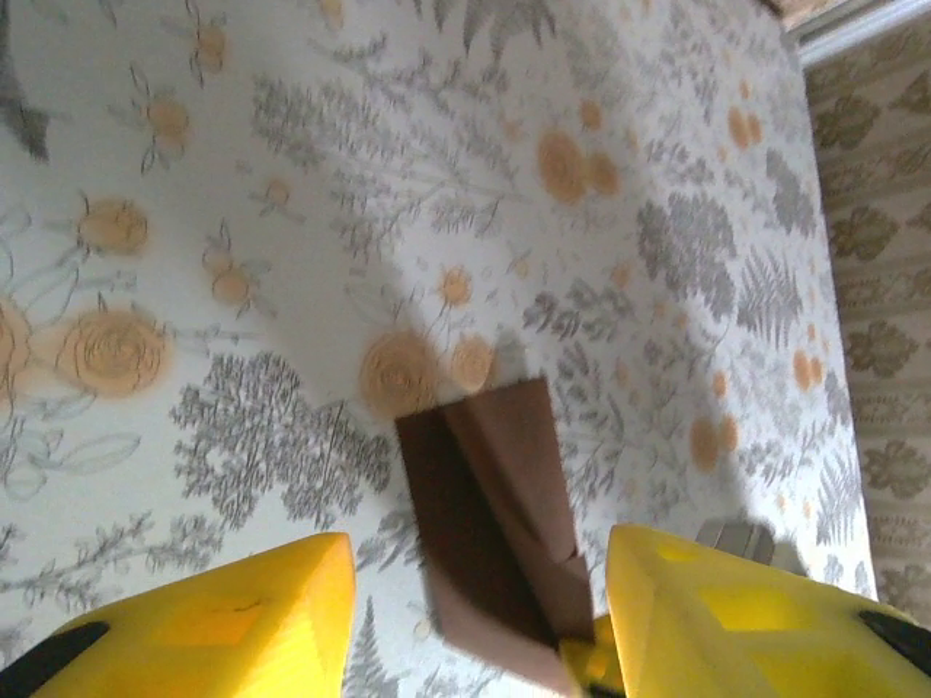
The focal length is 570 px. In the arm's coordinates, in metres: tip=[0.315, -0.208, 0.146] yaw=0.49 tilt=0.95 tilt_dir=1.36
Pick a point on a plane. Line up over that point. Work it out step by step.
Plane: pixel (495, 509)
Spot straight below the gripper: (220, 518)
Error right in the image ≈ 0.124 m
Error up in the image ≈ -0.003 m
Image right, in the arm's axes = (cos(yaw), sin(yaw)) = (cos(0.49), sin(0.49)) = (0.882, 0.471)
Image up, in the arm's axes = (-sin(yaw), cos(yaw)) = (-0.471, 0.882)
Move = error right × image right + error up × image up = 0.124 × (0.882, 0.471) + (-0.003) × (-0.471, 0.882) = (0.111, 0.056) m
Target = tip + move = (0.315, -0.208) + (0.111, 0.056) = (0.426, -0.152) m
Distance to move = √(0.111² + 0.056²) = 0.124 m
Lined up to begin with (within 0.02 m)? 0.124 ≥ 0.02, so no
